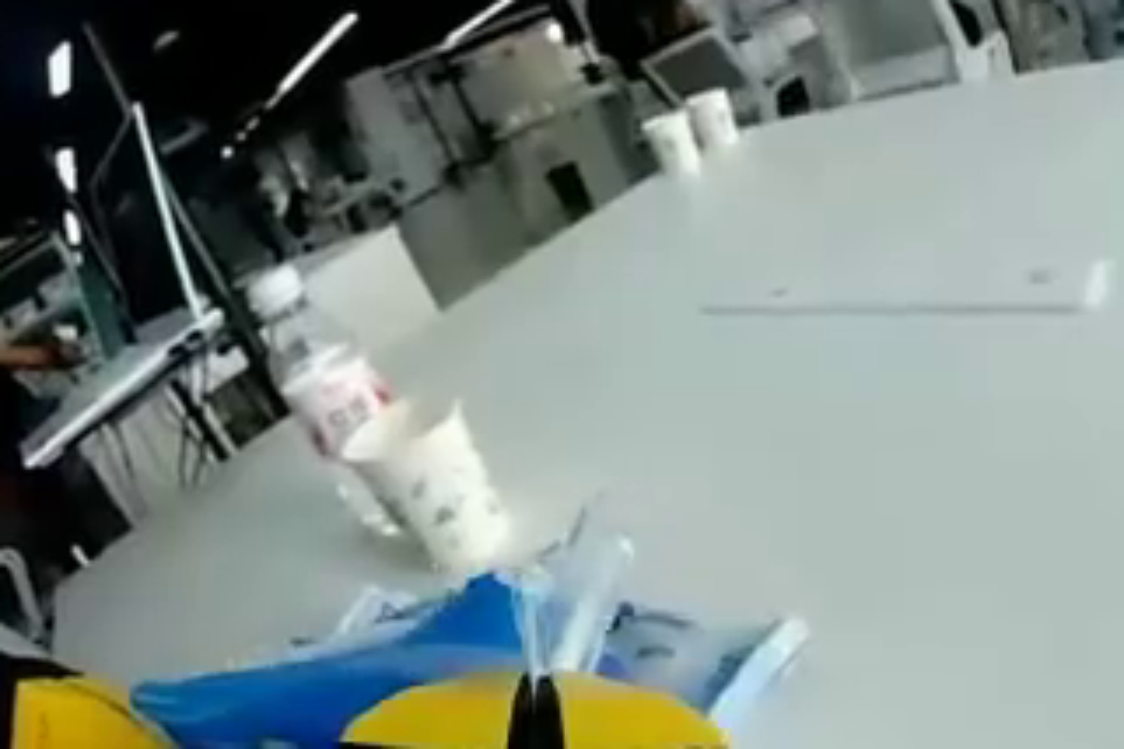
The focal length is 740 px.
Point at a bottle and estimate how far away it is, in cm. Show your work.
Pixel: (334, 390)
Opposite edges: (299, 420), (377, 372)
Size in the image = √((377 - 299)² + (420 - 372)²) = 92 px
Actual size ≈ 5.5 cm
Depth = focal length · actual size / size in the image = 740 · 5.5 / 92 = 44.2 cm
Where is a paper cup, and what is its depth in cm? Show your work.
Pixel: (411, 456)
Opposite edges: (399, 519), (475, 452)
Size in the image = √((475 - 399)² + (519 - 452)²) = 101 px
Actual size ≈ 5.4 cm
Depth = focal length · actual size / size in the image = 740 · 5.4 / 101 = 39.6 cm
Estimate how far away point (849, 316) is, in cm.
44.2
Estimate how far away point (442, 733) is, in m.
0.085
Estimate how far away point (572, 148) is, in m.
4.790
